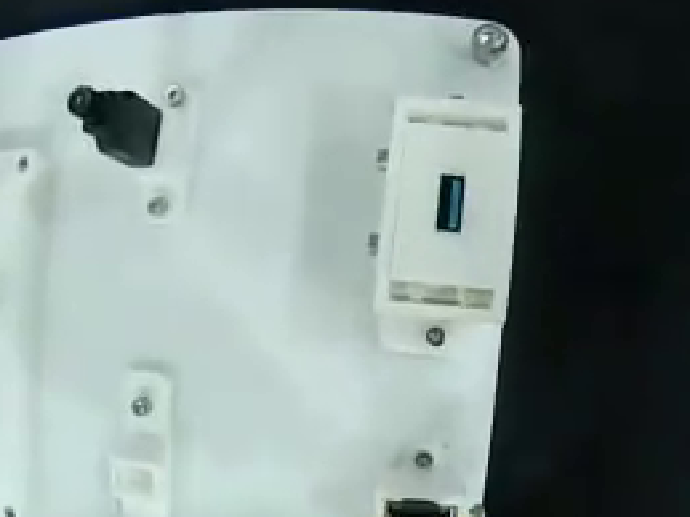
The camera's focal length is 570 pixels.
Check which of the spot at 75,3 and the spot at 587,185 is farther from the camera. The spot at 75,3 is the more distant one.
What depth does the camera see the spot at 75,94 at? Estimated at 4.2 in.
Find the depth of the spot at 392,438. The camera is 5.4 in from the spot at 392,438.
Tell me the distance from the viewpoint to the spot at 651,46. It's 5.6 in away.
is the spot at 408,222 behind the spot at 43,246 depth-wise no
